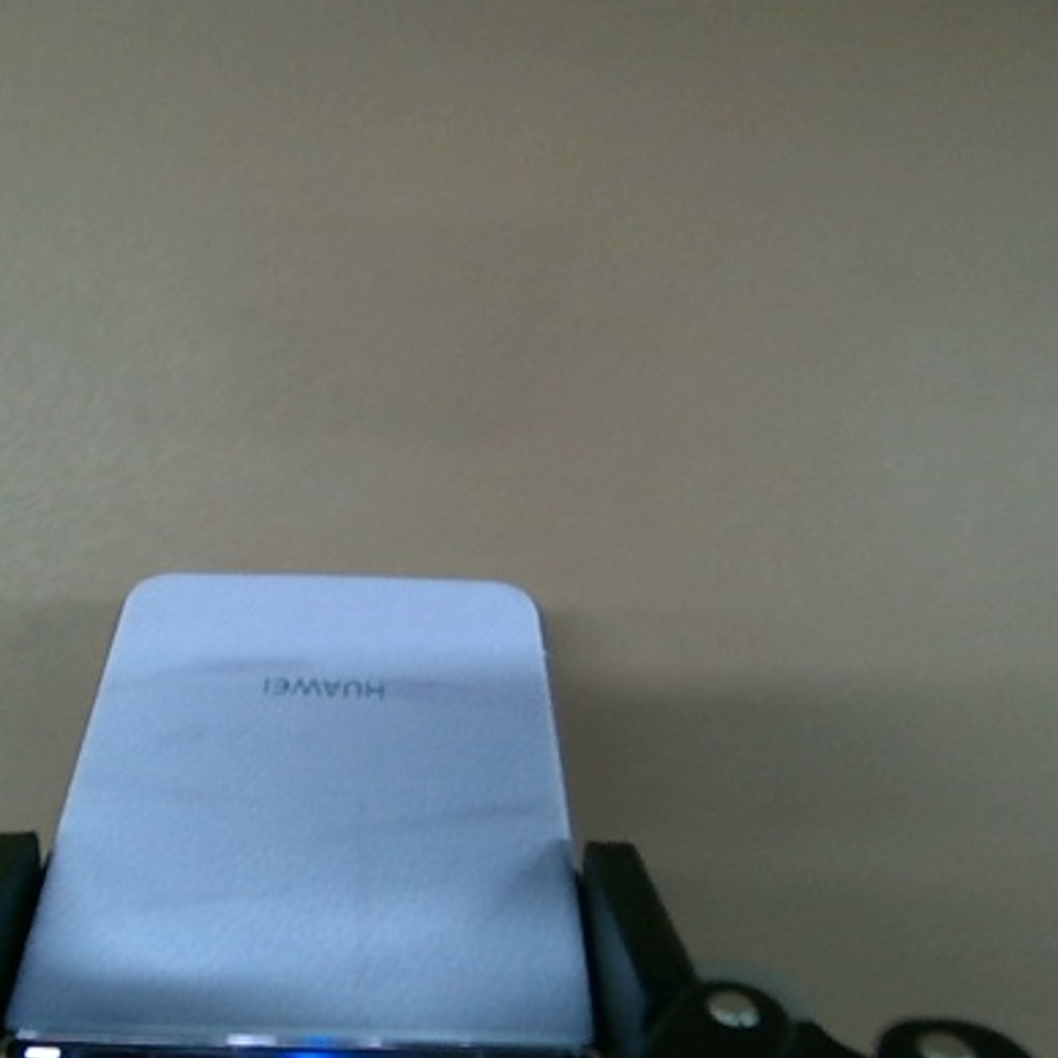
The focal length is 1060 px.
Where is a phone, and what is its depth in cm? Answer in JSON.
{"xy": [314, 884], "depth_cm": 14.0}
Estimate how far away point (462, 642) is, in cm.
17.6
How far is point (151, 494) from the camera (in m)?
0.236
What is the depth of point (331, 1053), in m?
0.124
